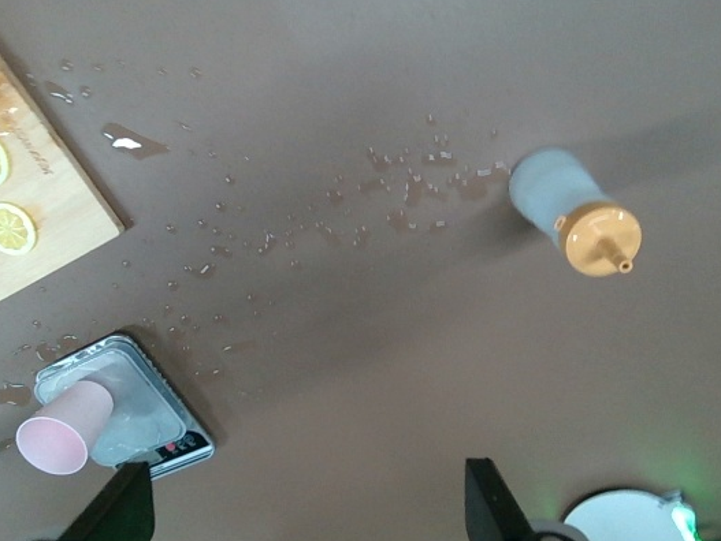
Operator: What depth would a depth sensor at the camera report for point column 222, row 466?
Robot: 71.0 centimeters, roughly.
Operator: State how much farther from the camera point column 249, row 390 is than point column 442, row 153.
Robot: About 13.2 centimeters further away.
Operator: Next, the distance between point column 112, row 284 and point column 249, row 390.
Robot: 20.5 centimeters or so.
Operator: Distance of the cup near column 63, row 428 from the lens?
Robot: Somewhere near 53.3 centimeters.
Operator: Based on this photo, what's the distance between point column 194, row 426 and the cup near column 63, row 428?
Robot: My estimate is 15.9 centimeters.
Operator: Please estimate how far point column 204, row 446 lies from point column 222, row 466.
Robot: Straight line: 6.2 centimeters.
